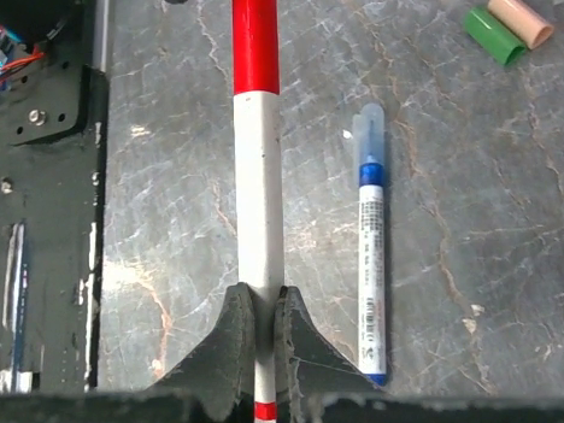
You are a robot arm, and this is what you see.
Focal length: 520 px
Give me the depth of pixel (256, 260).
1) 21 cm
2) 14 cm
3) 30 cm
2
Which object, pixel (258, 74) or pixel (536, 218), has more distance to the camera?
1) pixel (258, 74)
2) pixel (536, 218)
2
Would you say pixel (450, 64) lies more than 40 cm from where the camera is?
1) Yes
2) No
2
